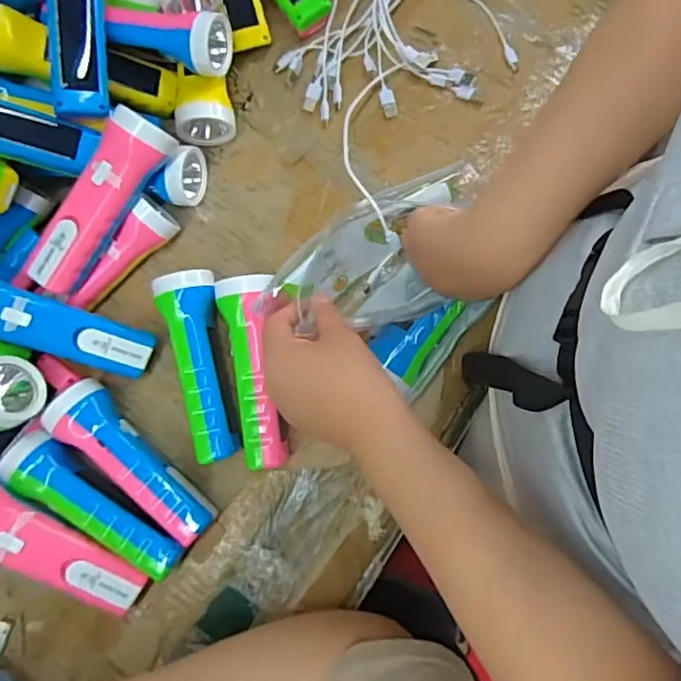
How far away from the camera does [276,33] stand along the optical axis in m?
0.570

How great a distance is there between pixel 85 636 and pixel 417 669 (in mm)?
294

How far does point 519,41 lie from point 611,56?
260 mm

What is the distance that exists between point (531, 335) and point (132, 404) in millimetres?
373

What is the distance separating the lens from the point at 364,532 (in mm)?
509

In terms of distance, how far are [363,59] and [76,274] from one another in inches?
13.10

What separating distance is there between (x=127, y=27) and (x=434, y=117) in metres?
0.286

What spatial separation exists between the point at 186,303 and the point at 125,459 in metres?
0.136

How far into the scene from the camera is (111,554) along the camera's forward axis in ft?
1.660

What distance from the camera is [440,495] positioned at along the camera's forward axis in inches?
12.56

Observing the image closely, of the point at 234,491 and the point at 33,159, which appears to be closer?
the point at 33,159

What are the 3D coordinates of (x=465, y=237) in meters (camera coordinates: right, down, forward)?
(0.088, -0.073, 0.392)

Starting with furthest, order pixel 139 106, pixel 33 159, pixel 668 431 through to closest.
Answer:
pixel 139 106 → pixel 33 159 → pixel 668 431

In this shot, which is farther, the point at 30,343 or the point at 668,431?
the point at 30,343

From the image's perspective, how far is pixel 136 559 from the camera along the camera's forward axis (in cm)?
50.3

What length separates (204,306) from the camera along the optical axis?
1.692 feet

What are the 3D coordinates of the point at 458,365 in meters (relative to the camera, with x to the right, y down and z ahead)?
(0.105, 0.020, 0.504)

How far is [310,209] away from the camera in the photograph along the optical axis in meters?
0.557

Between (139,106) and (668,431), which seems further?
(139,106)

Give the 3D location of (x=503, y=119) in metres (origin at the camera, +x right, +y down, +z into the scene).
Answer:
(0.161, -0.218, 0.540)

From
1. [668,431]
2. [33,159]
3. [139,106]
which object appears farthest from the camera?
[139,106]

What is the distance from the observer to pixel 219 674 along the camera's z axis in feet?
1.473

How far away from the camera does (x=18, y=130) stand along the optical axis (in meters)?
0.492
